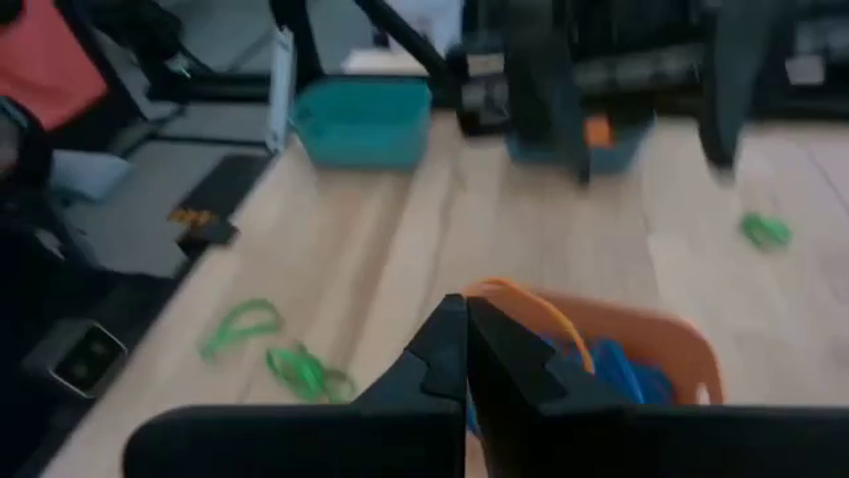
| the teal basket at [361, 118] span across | 6.2 in |
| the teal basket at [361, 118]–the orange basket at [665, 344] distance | 16.8 in |
